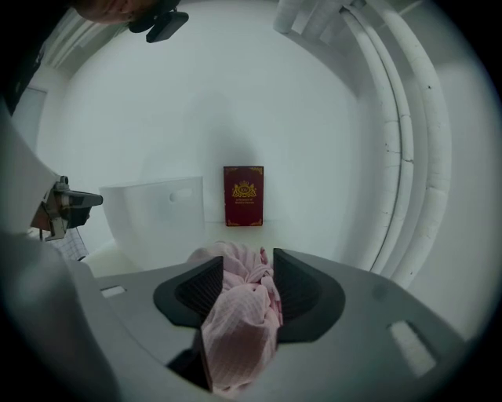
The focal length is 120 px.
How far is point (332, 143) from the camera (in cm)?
51.6
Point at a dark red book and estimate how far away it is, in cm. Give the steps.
Position in the image: (243, 182)
Edge pixels: (243, 166), (243, 225)
Size in pixels = 225 - 166 = 59 px
Physical size: about 26.6 cm
Depth = focal length * physical size / size in pixels = 120 * 26.6 / 59 = 54.1 cm
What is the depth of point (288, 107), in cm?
46.4
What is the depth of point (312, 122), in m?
0.487
